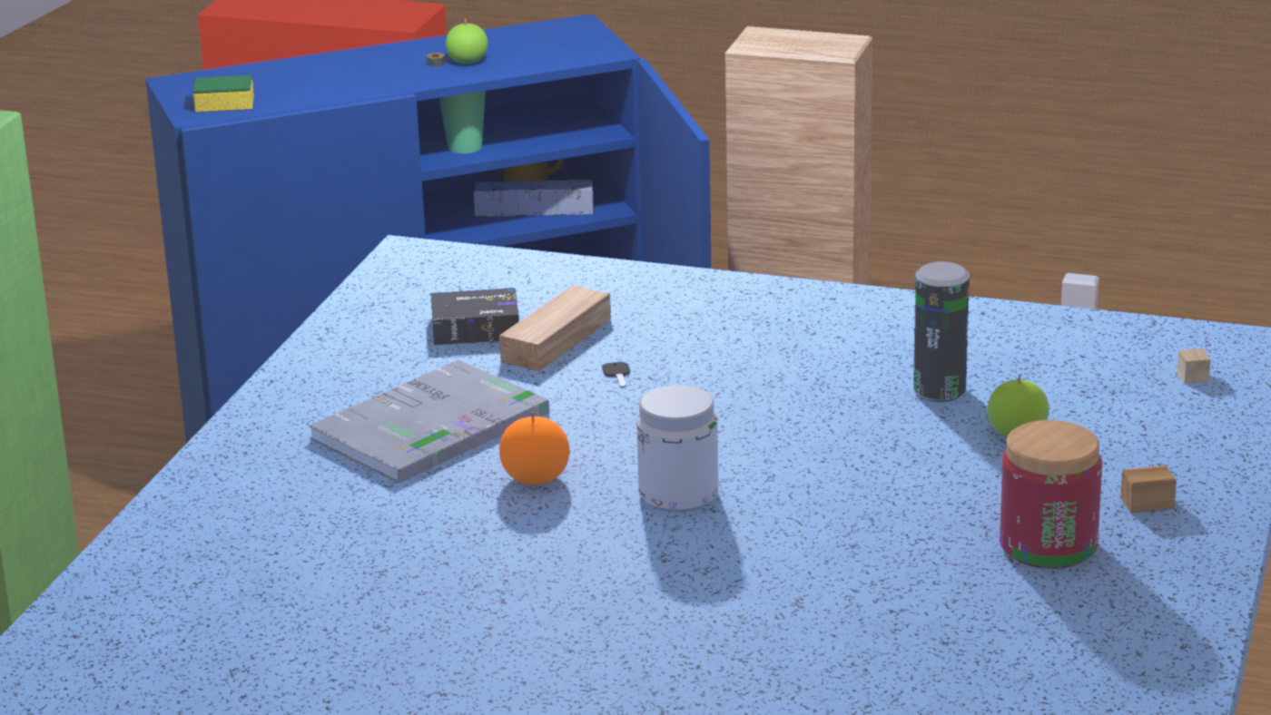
(1) What is the real-world size of the jar at column 677, row 448 at its longest?
Solution: 0.4 feet
(2) Roughly how long would you say the box at column 473, row 315 is?
Solution: 0.3 feet
(3) Need depth of the box at column 473, row 315 from the camera.
Solution: 9.5 feet
(4) Depth estimate for the block at column 1193, row 366, please.
Solution: 9.1 feet
(5) Report the point-to-point distance between the box at column 473, row 315 and the block at column 1193, row 366.
Solution: 2.4 feet
